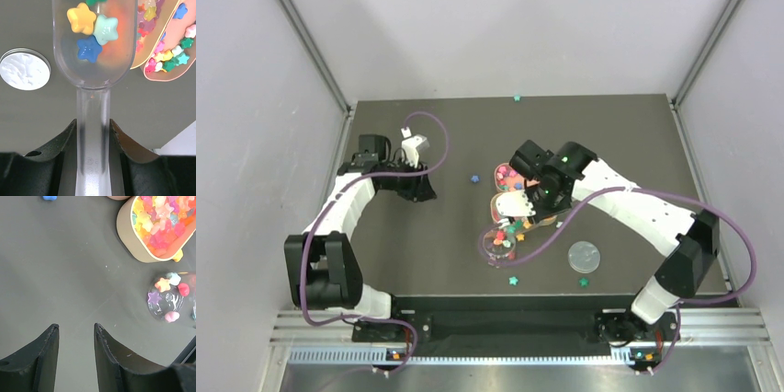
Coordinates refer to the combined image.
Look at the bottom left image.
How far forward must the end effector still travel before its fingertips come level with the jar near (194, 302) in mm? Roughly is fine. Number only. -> 76
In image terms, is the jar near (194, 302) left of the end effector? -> no
